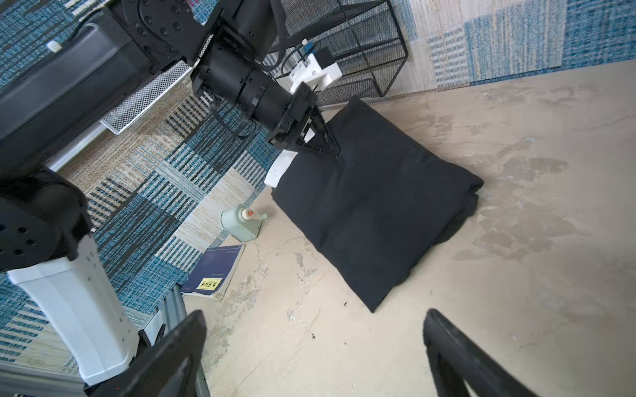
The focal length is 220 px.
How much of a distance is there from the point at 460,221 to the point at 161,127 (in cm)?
70.7

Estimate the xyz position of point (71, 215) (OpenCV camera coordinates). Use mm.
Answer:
(-301, 22, 275)

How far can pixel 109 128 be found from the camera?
50.1 cm

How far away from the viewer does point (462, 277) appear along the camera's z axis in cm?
26.7

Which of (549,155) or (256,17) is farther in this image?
(549,155)

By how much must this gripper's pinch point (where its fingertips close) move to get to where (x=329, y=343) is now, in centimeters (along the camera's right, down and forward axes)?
(2.1, 14.2, 21.7)

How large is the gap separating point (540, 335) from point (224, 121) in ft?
2.497

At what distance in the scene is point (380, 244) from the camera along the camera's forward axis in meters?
0.316

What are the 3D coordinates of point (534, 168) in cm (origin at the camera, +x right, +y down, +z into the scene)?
(28.8, -3.4, 29.1)

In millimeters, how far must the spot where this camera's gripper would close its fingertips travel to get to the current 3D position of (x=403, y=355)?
226

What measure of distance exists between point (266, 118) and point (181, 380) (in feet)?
0.870

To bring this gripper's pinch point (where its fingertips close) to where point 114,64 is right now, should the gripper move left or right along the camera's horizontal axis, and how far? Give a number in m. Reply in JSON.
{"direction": "left", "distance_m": 0.191}

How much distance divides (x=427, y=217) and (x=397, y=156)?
96mm

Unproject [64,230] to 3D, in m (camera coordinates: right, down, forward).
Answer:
(-0.294, 0.037, 0.260)

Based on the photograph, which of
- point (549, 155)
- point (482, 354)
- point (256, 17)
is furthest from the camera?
point (549, 155)

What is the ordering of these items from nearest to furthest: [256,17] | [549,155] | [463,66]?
[256,17] → [549,155] → [463,66]

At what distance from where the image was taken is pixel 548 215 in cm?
25.4

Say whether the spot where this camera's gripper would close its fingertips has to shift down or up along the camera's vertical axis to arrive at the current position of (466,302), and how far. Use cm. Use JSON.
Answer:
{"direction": "down", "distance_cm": 6.2}

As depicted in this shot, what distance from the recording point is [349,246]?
0.331 metres

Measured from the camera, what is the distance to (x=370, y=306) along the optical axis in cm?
30.3

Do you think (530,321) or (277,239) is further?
(277,239)

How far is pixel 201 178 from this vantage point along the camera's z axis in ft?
2.218

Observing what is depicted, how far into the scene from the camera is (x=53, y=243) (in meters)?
0.242

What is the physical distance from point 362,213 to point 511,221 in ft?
0.595

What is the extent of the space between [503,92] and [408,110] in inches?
6.67

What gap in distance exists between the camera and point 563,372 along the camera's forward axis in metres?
0.186

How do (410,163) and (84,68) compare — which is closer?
(84,68)
